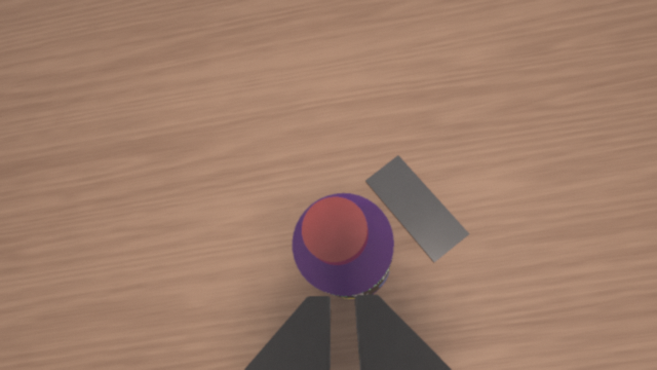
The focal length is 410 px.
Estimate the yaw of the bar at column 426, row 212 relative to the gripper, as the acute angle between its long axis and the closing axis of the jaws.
around 54 deg

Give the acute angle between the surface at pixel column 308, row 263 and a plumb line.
around 30 deg

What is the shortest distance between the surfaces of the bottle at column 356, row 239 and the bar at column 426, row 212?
around 18 mm

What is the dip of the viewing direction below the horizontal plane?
around 72 deg

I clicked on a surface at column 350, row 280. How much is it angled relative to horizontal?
around 60 deg

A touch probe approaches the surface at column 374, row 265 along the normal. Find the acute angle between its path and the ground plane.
around 30 deg

